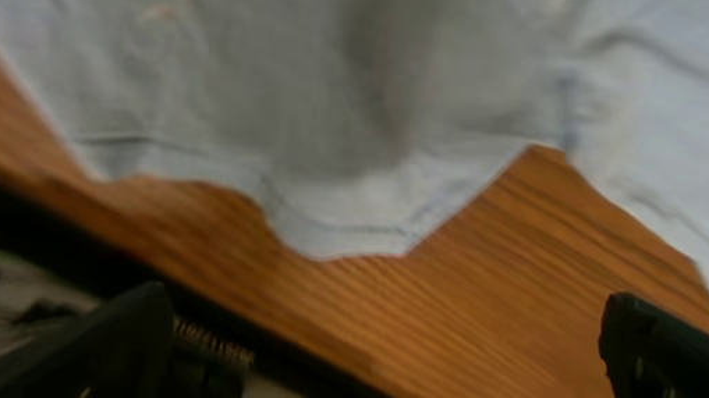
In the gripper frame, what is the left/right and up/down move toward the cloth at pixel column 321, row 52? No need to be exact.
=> left by 0.02 metres and up by 0.03 metres
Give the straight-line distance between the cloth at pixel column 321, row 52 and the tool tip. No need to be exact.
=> 0.09 metres
